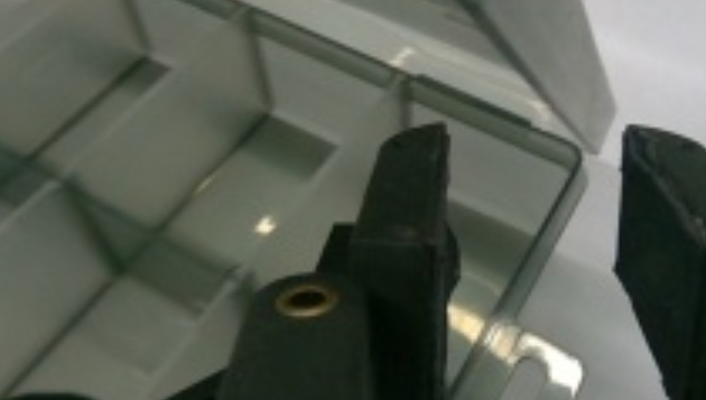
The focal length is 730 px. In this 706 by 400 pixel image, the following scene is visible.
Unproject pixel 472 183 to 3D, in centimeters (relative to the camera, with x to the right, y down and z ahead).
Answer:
(3.2, -0.5, 19.2)

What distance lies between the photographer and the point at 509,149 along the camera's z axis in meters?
0.171

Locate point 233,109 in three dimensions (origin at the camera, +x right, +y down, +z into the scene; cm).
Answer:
(-3.2, -2.6, 21.2)

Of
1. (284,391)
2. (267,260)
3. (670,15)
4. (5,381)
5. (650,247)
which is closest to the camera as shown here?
(284,391)

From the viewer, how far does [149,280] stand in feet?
0.646

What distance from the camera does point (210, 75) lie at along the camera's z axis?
196mm

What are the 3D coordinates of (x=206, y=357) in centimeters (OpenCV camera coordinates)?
(-2.7, 3.0, 14.9)

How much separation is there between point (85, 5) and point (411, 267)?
0.574 ft

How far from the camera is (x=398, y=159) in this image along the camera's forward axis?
91 mm

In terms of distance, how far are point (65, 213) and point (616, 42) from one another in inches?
6.88

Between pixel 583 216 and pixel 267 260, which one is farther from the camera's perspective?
pixel 583 216

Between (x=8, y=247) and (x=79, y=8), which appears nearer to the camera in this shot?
(x=8, y=247)

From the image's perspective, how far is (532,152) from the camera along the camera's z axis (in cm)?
16.6

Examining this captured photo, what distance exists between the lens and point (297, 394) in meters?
0.060

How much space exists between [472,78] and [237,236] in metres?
0.077

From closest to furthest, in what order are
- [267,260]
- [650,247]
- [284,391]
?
[284,391] → [650,247] → [267,260]

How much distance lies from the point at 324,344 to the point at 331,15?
0.139m

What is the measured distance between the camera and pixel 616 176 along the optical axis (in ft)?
0.680

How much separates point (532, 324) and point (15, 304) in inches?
4.67

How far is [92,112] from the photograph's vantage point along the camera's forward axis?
0.770ft

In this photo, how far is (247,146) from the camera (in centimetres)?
22.2

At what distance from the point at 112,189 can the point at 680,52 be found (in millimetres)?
180

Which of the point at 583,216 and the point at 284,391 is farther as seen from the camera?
the point at 583,216
